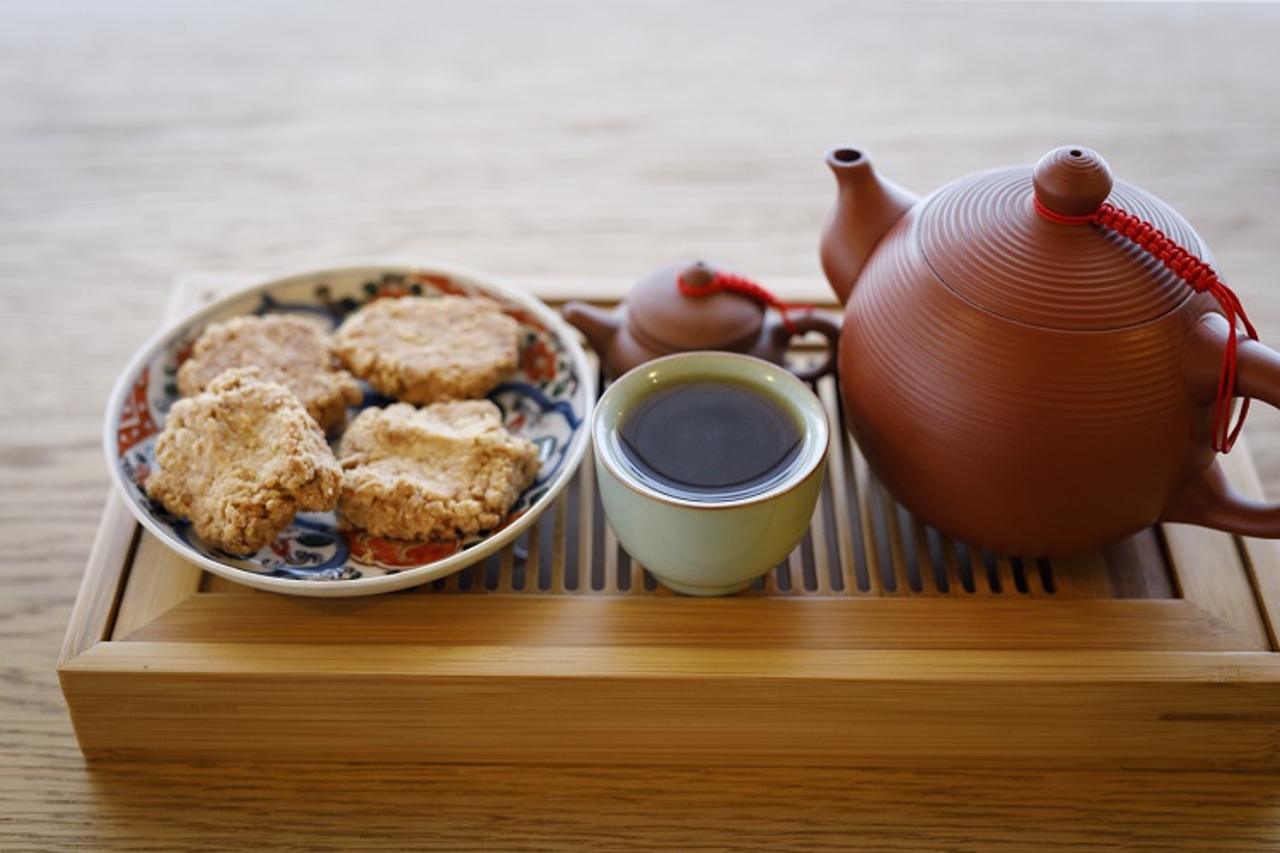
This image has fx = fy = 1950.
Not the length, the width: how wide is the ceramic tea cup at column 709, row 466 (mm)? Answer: 66
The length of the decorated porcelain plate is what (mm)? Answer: 148
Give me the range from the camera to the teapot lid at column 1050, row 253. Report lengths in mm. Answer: 509
